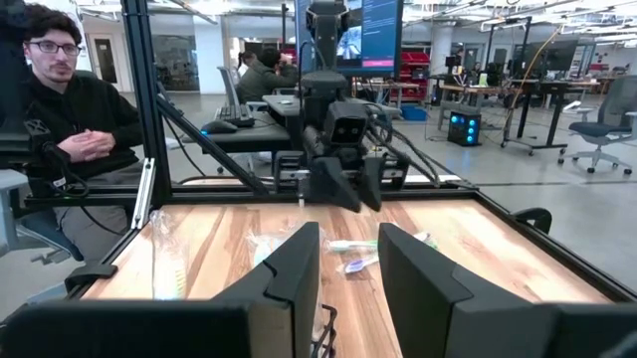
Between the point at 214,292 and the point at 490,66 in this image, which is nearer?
the point at 214,292

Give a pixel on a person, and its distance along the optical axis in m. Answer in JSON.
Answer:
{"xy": [69, 99], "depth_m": 1.282}

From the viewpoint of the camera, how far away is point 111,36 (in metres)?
4.296

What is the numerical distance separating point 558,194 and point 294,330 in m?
3.861

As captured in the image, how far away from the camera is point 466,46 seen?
495.9cm

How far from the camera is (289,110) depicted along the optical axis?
3.830 feet

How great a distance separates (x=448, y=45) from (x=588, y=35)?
1.876m

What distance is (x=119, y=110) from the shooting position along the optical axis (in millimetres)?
1477

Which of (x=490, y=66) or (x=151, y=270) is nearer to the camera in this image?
(x=151, y=270)

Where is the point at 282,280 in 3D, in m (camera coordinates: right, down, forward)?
(-0.008, 0.021, 0.067)

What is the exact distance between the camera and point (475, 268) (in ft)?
1.679

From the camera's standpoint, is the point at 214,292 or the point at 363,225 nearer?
the point at 214,292

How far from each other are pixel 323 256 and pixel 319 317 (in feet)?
0.464

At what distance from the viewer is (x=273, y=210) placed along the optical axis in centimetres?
70.1

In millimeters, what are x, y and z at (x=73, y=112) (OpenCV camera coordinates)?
(-991, -272, 1291)

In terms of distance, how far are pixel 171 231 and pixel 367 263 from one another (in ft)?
1.209

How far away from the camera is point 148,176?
2.179 ft

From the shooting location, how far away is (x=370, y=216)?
0.683m
